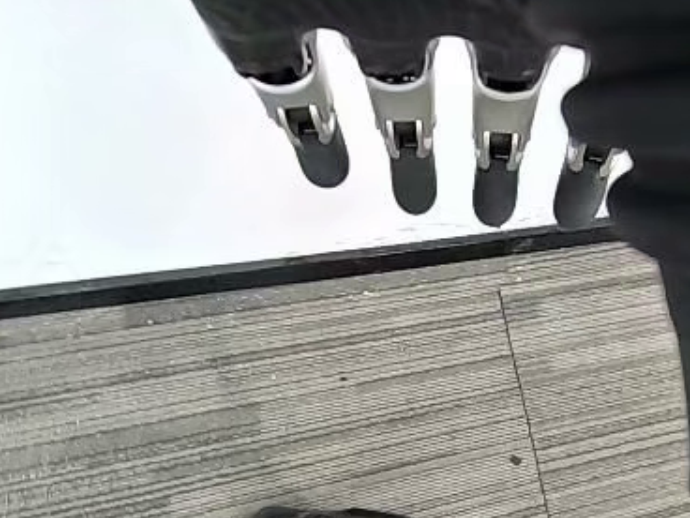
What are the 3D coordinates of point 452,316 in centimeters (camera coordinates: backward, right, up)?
(-62.0, 11.4, -6.0)

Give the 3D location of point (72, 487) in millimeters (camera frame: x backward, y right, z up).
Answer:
(-545, -237, -203)

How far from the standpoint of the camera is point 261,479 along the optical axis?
556 mm

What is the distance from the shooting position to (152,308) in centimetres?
59.8

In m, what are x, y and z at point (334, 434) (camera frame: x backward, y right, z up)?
(-0.575, -0.012, -0.173)

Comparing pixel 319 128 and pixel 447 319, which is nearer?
pixel 319 128

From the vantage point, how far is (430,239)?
59.1 cm

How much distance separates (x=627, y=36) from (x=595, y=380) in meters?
0.625

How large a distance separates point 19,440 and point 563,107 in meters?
0.599

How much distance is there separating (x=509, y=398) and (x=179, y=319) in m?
0.339

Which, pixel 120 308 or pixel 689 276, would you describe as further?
pixel 120 308

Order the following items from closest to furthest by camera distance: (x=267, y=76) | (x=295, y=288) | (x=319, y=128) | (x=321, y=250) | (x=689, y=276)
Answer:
(x=689, y=276) < (x=267, y=76) < (x=319, y=128) < (x=321, y=250) < (x=295, y=288)

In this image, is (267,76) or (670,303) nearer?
(670,303)

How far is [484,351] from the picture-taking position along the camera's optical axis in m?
0.612

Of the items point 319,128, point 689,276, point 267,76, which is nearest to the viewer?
point 689,276

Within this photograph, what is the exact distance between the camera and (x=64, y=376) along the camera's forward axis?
0.575m

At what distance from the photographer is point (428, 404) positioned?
23.23 inches

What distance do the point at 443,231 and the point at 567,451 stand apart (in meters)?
0.272

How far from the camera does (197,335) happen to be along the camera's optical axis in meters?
0.593

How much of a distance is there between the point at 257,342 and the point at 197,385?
0.222 feet

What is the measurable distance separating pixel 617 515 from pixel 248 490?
38.8cm

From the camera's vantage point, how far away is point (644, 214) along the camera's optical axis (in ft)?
0.222

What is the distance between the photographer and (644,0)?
5.4 centimetres
